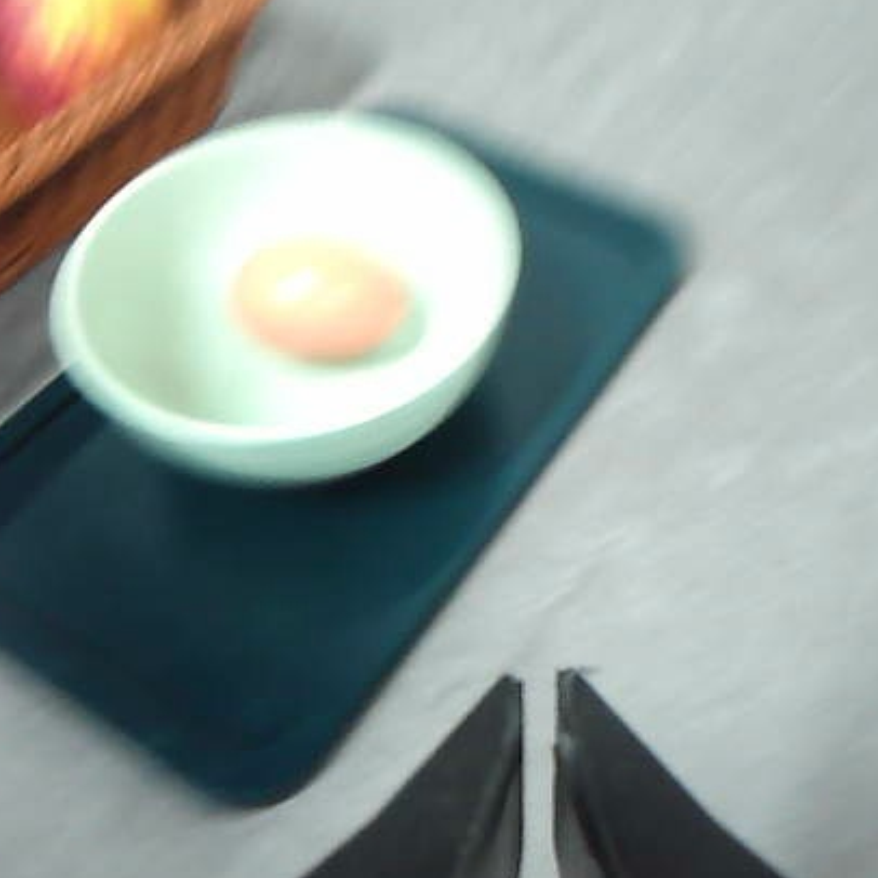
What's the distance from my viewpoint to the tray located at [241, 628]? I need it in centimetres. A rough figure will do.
29 centimetres or so.
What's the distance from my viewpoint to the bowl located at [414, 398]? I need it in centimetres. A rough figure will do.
28 centimetres or so.
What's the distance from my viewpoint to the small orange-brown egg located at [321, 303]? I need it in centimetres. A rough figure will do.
32 centimetres or so.
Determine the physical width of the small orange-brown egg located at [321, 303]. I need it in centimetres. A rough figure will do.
Best guess: 4 centimetres.
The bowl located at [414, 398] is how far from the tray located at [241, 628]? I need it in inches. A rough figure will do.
Around 3 inches.
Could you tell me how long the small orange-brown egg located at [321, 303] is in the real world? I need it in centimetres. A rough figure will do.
close to 6 centimetres
